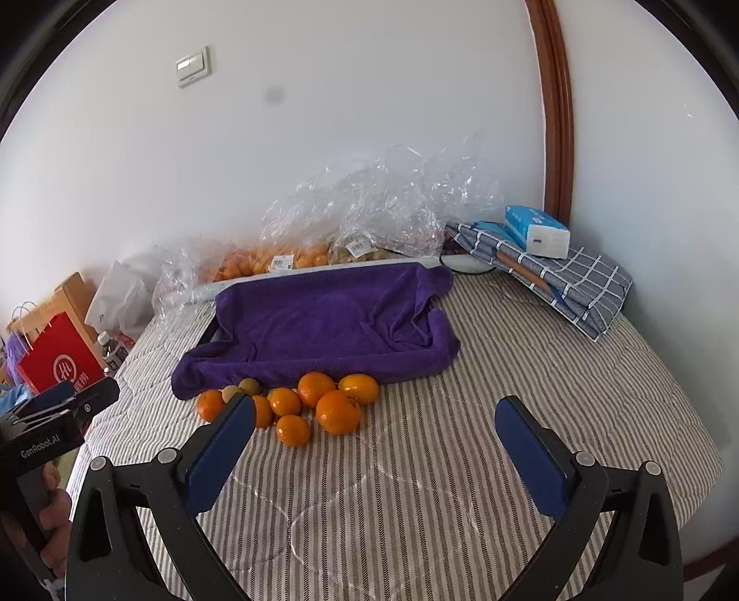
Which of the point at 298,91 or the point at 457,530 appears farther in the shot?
the point at 298,91

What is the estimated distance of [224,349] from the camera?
36.9cm

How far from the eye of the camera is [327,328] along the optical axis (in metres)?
0.39

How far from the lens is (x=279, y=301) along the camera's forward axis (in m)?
0.46

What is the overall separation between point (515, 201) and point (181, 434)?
0.78 metres

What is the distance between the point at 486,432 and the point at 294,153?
0.58 metres

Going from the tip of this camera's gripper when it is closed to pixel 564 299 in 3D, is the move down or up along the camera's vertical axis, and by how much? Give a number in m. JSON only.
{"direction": "up", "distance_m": 0.058}

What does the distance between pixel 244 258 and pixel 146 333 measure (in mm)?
277

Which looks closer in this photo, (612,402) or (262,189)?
(612,402)

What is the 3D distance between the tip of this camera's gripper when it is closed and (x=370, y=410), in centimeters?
16.7

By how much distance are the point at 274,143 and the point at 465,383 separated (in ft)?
1.84

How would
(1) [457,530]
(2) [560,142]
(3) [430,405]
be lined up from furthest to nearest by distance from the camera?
(2) [560,142] → (3) [430,405] → (1) [457,530]

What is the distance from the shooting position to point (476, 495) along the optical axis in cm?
19.4

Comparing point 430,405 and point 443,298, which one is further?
point 443,298

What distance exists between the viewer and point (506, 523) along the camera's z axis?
0.550 ft

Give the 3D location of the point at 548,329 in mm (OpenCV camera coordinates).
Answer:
(238, 21, 340)

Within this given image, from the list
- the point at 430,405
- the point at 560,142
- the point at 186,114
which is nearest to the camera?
the point at 430,405

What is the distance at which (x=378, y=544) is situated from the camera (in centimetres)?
17.1

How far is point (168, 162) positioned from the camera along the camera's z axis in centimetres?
46.6

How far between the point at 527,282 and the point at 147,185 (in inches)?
33.52

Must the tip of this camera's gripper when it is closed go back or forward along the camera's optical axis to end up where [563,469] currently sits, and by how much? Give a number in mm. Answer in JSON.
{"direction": "back", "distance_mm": 69}

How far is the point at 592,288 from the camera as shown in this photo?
36.2 centimetres

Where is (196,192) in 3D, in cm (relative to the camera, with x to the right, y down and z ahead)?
(-41.2, -28.3, 52.0)

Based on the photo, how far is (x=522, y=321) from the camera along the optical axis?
36.2 cm

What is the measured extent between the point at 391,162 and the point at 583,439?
1.552 feet

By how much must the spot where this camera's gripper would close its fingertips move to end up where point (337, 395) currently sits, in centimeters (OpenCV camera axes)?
(-3.7, 4.1, 13.2)

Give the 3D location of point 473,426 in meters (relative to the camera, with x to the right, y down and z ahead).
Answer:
(0.096, 0.109, 0.251)
